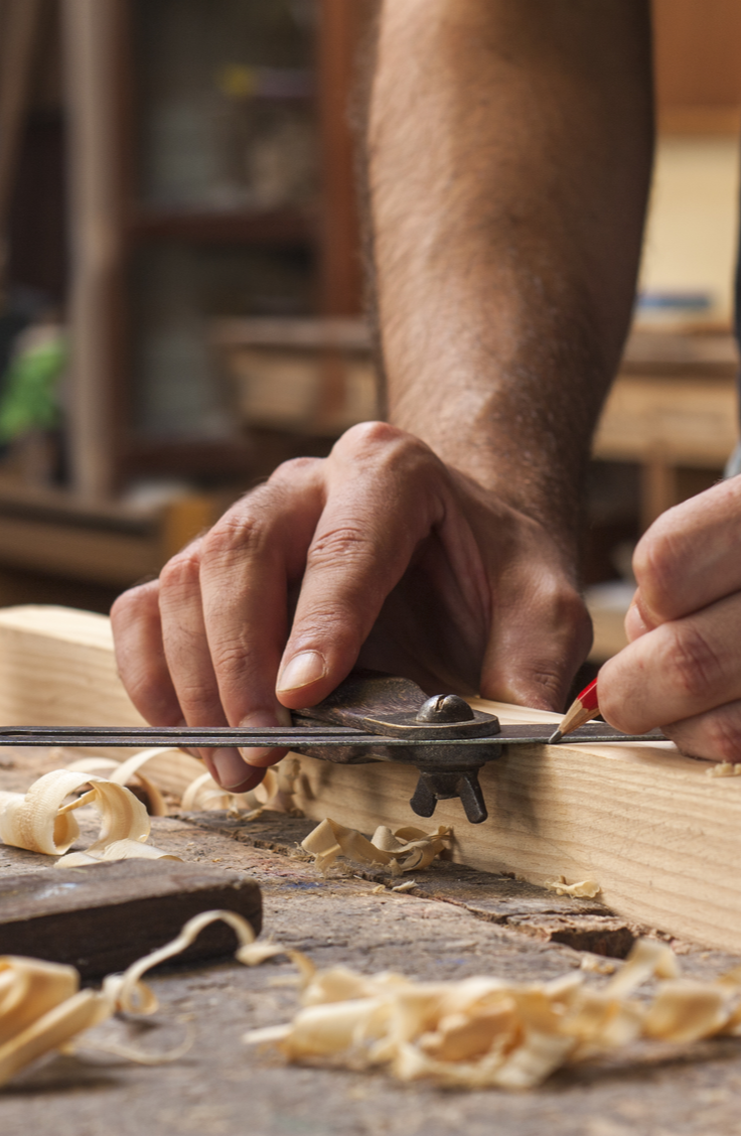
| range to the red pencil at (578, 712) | 63 centimetres |
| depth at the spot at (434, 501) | 73 centimetres |
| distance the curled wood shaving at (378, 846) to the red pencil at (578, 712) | 9 centimetres |
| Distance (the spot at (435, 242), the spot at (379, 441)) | 23 centimetres |
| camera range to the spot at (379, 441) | 73 centimetres |
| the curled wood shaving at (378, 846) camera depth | 66 centimetres |
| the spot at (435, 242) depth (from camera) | 93 centimetres |
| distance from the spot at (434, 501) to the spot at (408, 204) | 28 centimetres |
